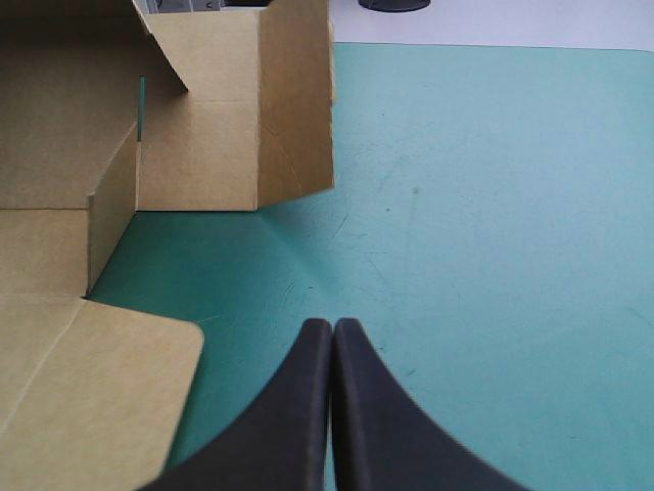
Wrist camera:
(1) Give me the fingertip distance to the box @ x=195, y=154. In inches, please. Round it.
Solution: 14 in
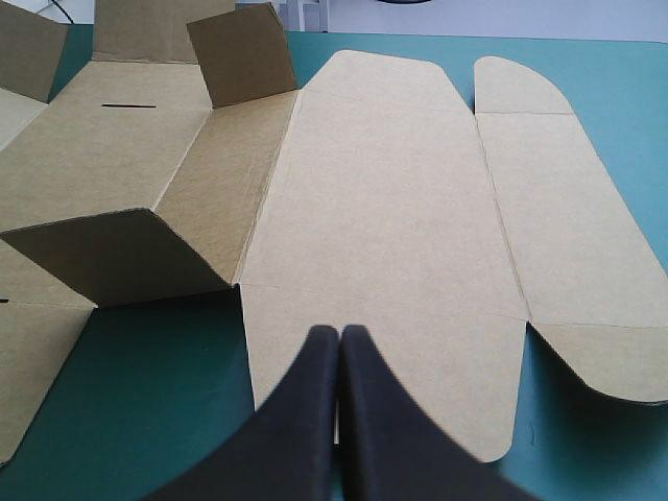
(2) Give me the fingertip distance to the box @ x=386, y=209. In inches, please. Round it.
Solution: 11 in
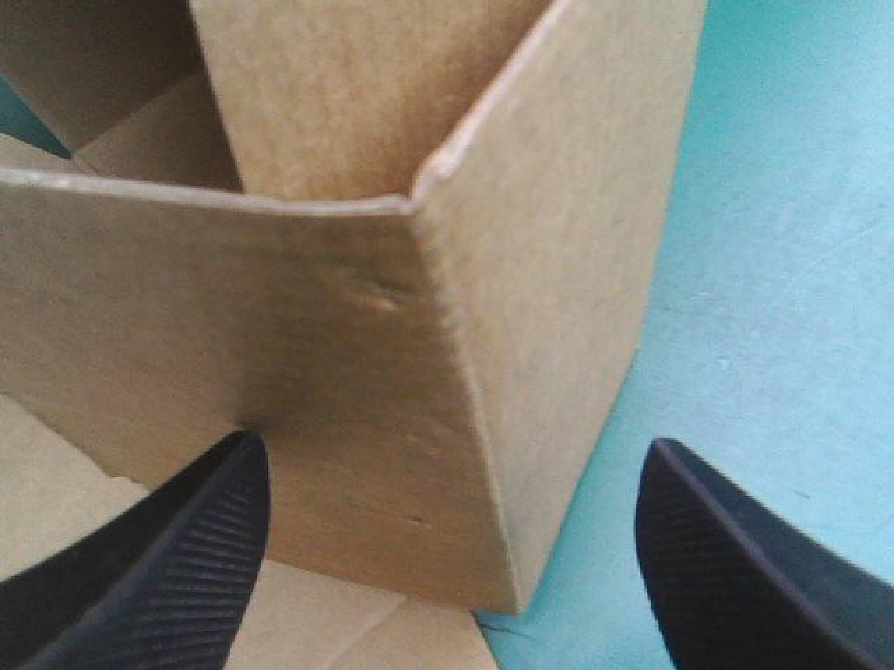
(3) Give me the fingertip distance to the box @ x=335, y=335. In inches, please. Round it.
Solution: 2 in
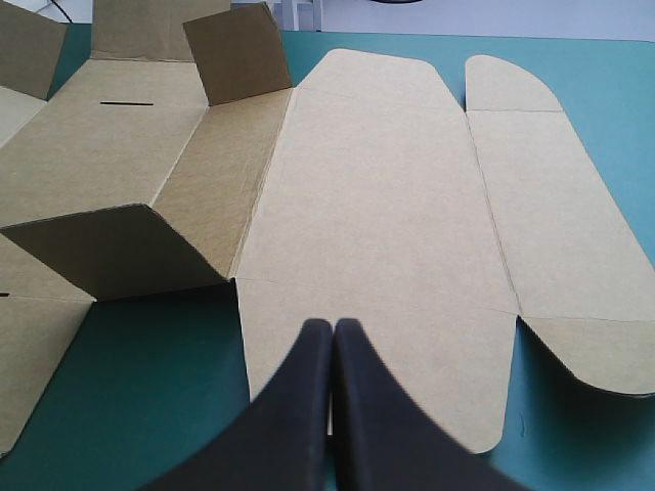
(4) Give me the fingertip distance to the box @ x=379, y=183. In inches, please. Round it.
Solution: 12 in
